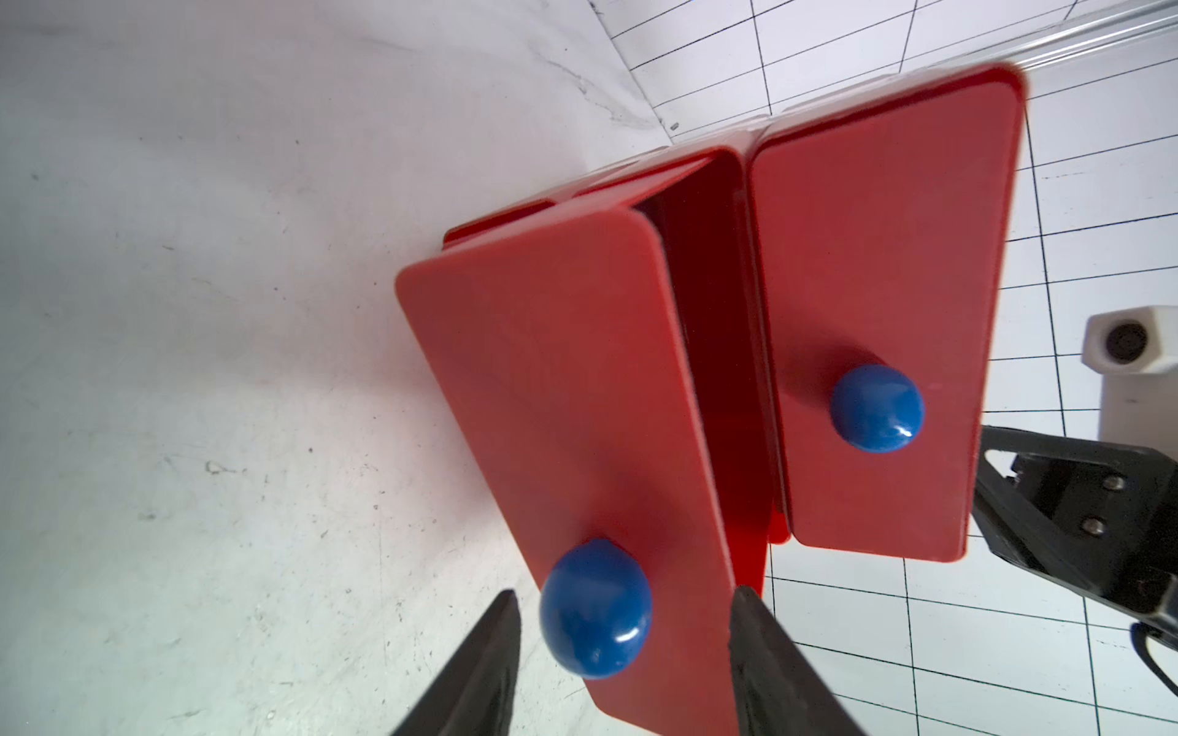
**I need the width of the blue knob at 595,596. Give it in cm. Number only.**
2.8

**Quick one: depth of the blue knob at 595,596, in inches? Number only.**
4.0

